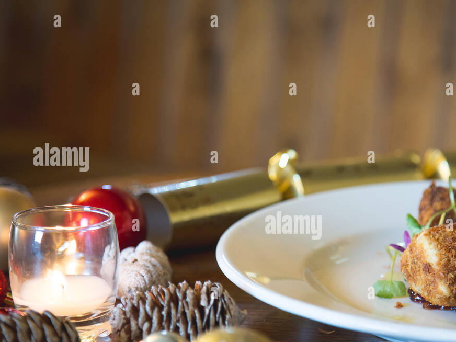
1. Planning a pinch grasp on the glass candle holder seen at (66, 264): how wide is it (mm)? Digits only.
59
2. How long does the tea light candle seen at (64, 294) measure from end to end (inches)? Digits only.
1.9
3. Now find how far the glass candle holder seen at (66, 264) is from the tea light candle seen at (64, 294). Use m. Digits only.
0.015
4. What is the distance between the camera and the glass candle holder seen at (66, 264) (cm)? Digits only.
47.6
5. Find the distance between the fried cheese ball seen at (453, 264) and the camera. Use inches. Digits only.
19.2
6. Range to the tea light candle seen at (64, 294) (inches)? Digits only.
18.6
